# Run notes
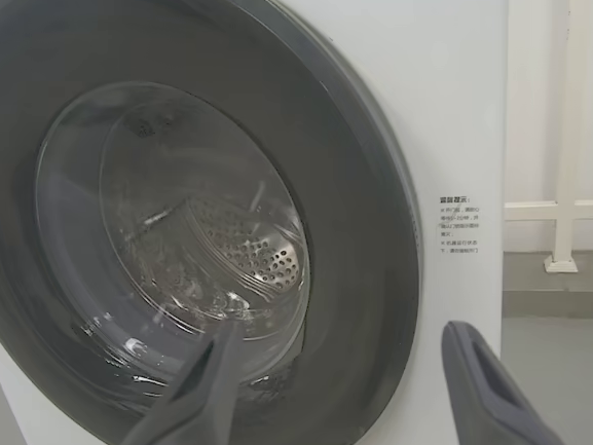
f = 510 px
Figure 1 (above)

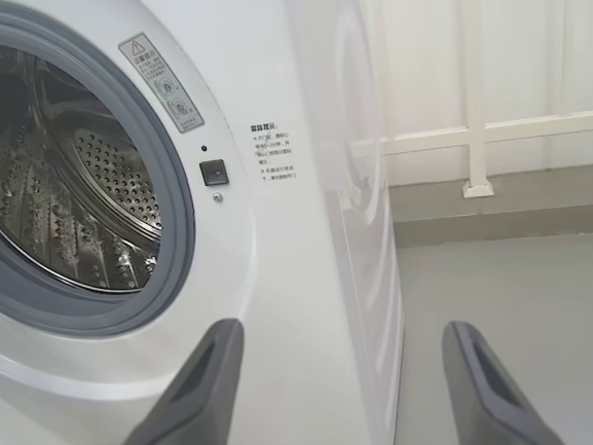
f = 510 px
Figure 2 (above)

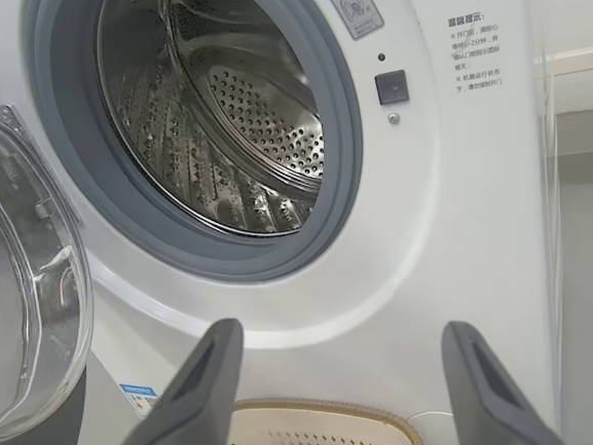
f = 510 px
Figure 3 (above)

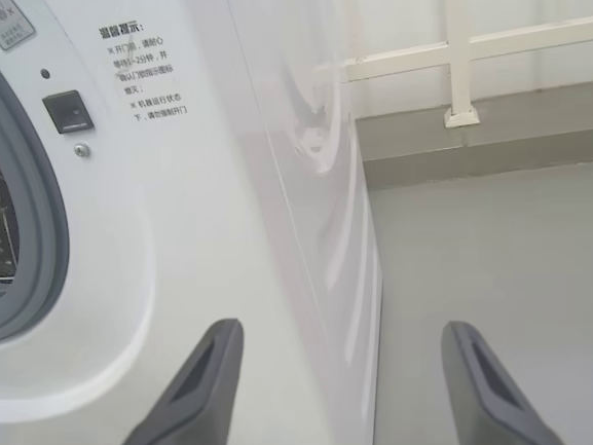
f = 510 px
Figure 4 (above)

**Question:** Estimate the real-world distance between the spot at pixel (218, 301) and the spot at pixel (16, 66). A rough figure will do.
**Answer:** approximately 17 cm

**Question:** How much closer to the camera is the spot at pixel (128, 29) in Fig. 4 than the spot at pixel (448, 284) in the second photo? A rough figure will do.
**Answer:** 76 cm

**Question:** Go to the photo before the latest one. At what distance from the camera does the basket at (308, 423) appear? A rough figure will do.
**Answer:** approximately 55 cm

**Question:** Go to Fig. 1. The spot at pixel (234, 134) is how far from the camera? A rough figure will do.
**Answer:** approximately 43 cm

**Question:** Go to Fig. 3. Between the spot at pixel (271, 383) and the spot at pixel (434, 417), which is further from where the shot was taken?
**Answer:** the spot at pixel (271, 383)

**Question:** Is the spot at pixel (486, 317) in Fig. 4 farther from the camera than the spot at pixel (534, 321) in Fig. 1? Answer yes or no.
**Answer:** no

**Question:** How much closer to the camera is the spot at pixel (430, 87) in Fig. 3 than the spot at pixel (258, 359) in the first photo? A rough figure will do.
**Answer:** 15 cm

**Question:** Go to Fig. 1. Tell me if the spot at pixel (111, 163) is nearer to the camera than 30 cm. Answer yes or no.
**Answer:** no

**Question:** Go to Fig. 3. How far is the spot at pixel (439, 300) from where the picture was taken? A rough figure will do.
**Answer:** approximately 41 cm

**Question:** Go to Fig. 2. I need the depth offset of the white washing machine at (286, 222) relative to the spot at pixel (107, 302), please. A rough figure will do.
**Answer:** approximately -15 cm

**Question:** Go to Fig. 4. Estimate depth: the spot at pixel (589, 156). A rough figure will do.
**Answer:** approximately 96 cm

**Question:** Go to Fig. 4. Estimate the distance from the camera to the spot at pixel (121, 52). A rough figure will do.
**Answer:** approximately 24 cm

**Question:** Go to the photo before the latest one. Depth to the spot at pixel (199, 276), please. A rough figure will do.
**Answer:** approximately 54 cm

